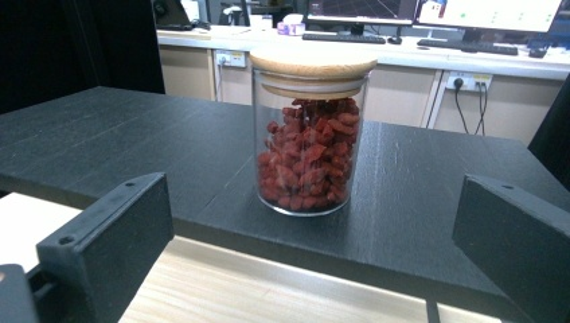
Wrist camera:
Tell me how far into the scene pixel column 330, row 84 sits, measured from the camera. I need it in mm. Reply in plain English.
Pixel column 330, row 84 has a depth from the camera of 154 mm.
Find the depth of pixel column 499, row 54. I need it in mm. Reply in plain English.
Seen from the camera, pixel column 499, row 54 lies at a depth of 1347 mm.
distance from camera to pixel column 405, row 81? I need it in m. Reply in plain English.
In this image, the depth of pixel column 405, row 81 is roughly 1.38 m.
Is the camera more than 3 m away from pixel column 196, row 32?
No
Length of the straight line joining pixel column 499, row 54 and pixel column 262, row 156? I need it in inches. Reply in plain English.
The 3D distance between pixel column 499, row 54 and pixel column 262, row 156 comes to 64 in.
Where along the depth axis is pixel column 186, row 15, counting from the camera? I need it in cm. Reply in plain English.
Along the camera's viewing axis, pixel column 186, row 15 is 178 cm out.
